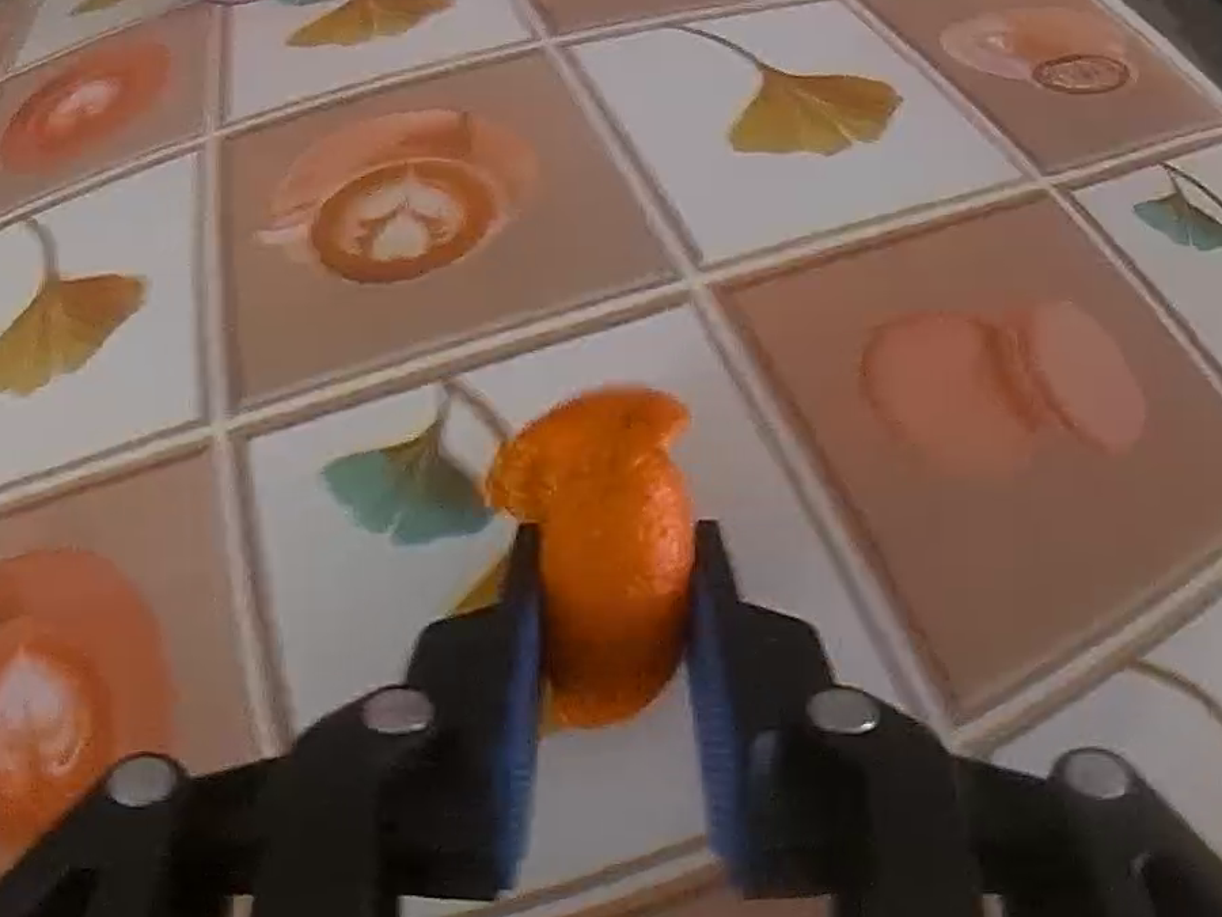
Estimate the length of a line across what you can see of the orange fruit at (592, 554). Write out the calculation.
Physical size ≈ 4.7 cm
Edges: (583, 394), (602, 725)
Size in the image = √((602 - 583)² + (725 - 394)²) = 332 px
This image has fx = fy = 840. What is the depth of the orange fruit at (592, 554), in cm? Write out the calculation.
Depth = focal length · physical size / size in the image = 840 · 4.7 / 332 = 11.9 cm
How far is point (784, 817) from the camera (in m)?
0.069
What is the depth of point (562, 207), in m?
0.180
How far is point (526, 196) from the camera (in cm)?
18.3
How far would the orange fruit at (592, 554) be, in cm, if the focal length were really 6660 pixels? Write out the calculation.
Depth = focal length · physical size / size in the image = 6660 · 4.7 / 332 = 94.3 cm
